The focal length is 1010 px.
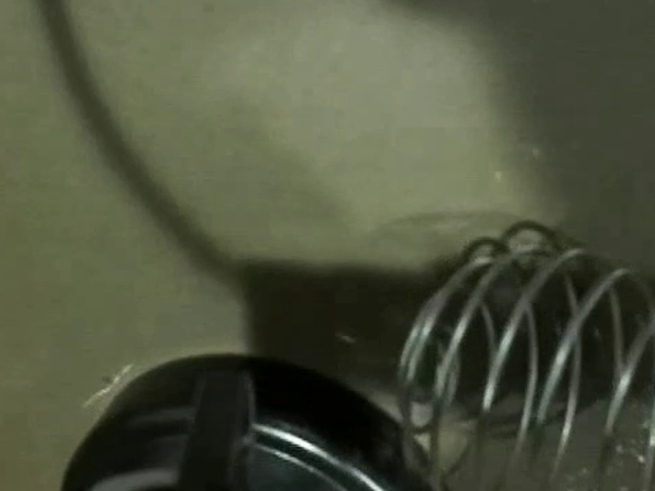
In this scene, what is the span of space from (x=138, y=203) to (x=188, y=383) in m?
0.040

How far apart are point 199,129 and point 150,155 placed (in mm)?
13

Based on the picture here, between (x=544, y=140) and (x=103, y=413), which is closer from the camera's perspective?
(x=544, y=140)

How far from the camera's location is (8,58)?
0.676 feet

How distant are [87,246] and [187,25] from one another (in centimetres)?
5.7

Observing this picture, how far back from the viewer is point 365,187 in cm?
19.8

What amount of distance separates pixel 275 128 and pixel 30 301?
0.078m

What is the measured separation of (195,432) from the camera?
0.135 m

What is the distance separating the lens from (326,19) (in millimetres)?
185

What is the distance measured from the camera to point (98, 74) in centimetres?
20.3

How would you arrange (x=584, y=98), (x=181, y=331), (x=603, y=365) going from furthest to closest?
1. (x=181, y=331)
2. (x=603, y=365)
3. (x=584, y=98)

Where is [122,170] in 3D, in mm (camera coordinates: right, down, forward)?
(-42, -15, 211)

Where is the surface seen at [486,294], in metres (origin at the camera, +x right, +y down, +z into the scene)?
(0.031, 0.010, 0.198)

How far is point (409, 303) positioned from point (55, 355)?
3.51 inches

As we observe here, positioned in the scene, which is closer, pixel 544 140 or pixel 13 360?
pixel 544 140

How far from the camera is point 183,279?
0.220 meters

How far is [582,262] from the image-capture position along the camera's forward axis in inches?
7.56

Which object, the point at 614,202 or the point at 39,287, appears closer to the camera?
the point at 614,202

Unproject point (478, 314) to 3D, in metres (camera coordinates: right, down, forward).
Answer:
(0.031, 0.014, 0.204)

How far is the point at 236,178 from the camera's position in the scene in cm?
20.5

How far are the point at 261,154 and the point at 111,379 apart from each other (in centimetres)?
7.3

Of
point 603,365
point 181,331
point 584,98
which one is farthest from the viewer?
point 181,331

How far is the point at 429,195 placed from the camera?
0.195m
